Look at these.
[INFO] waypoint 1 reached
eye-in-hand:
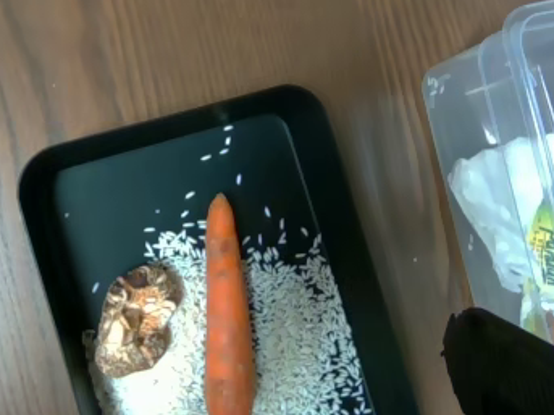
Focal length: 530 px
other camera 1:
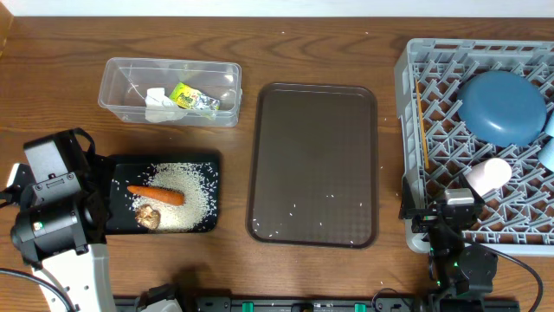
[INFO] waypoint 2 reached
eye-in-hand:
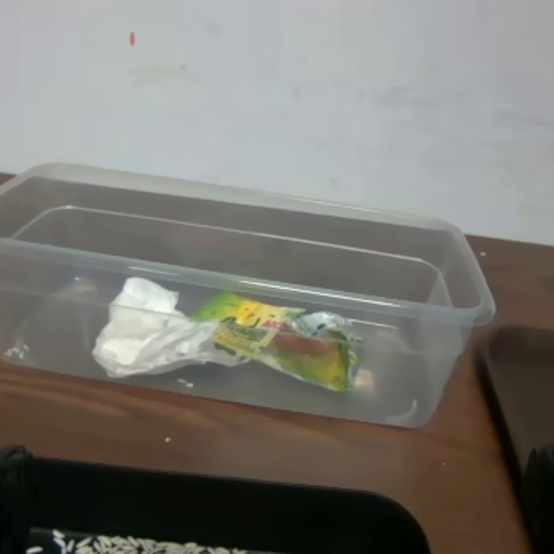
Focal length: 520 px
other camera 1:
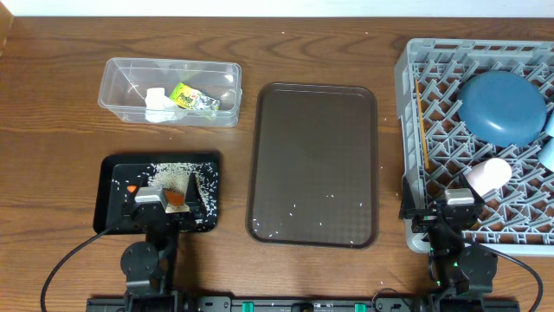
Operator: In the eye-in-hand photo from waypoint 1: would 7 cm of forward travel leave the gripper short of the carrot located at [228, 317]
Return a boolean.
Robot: True
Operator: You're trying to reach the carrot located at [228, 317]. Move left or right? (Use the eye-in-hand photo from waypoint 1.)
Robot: Right
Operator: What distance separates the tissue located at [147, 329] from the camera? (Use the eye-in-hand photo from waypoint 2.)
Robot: About 31.5 cm
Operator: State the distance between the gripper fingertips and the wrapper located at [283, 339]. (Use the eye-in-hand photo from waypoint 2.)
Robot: About 20.8 cm
